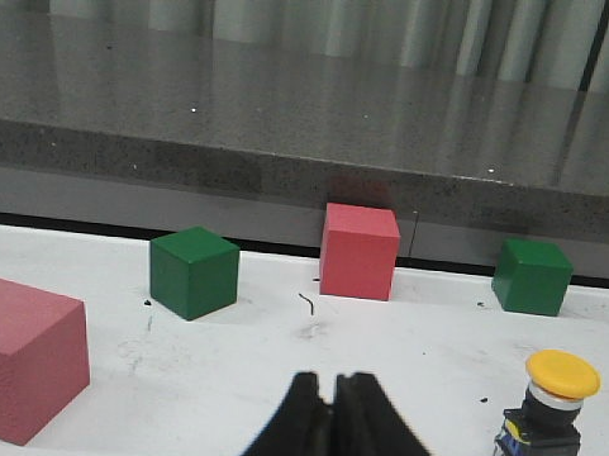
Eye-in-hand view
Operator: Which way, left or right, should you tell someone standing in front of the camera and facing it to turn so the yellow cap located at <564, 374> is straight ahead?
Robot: Left.
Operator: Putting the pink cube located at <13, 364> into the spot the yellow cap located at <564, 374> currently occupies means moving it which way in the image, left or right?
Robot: Right.
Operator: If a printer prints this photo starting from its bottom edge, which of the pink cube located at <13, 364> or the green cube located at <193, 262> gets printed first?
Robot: The pink cube.
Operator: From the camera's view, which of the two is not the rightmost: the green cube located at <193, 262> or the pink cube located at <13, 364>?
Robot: The pink cube.
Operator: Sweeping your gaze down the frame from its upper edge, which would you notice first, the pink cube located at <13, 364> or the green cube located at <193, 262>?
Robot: The green cube.
